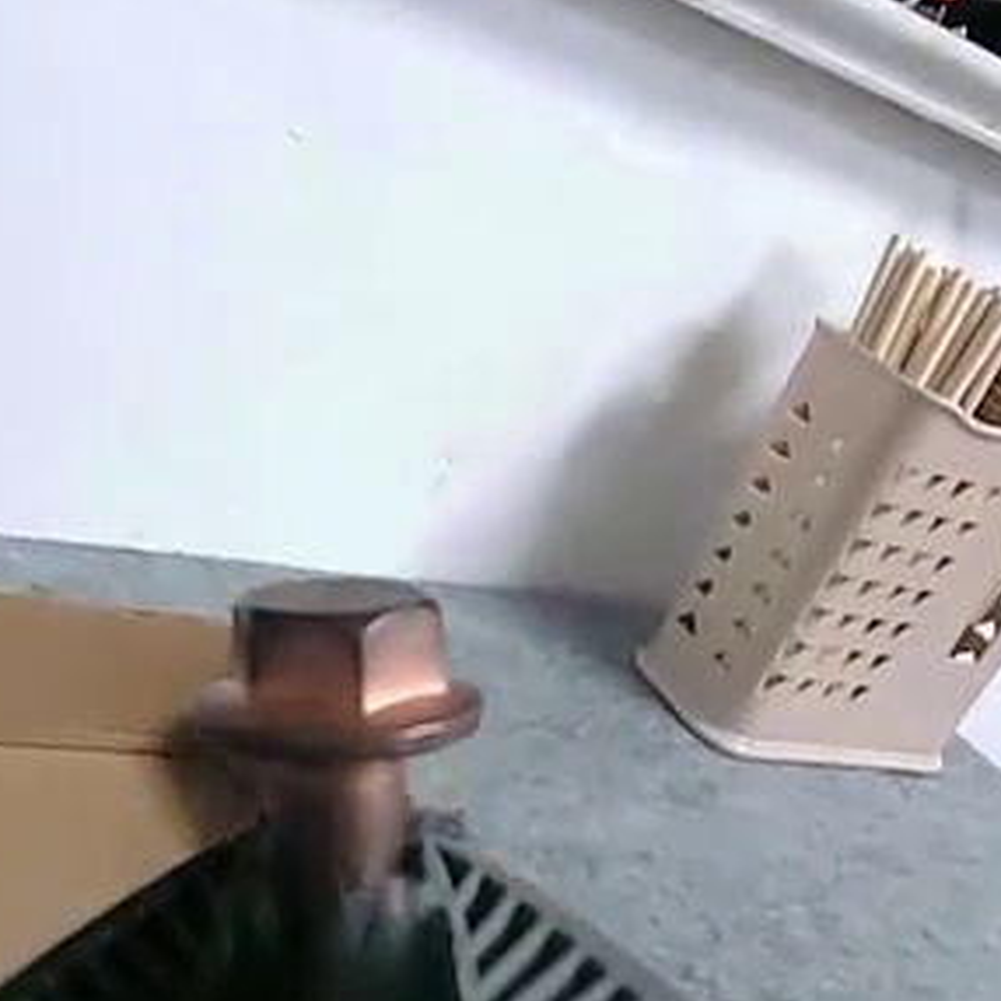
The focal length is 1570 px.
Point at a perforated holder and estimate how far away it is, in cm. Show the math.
Position in the image: (890, 547)
Opposite edges: (782, 757), (968, 417)
Apparent span = √((968 − 782)² + (757 − 417)²) = 388 px
Actual span ≈ 15.2 cm
Distance from the camera = focal length × actual span ÷ apparent span = 1570 × 15.2 ÷ 388 = 61.5 cm
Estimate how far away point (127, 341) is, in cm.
51.5
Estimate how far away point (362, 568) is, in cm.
62.4
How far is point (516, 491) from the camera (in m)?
0.640
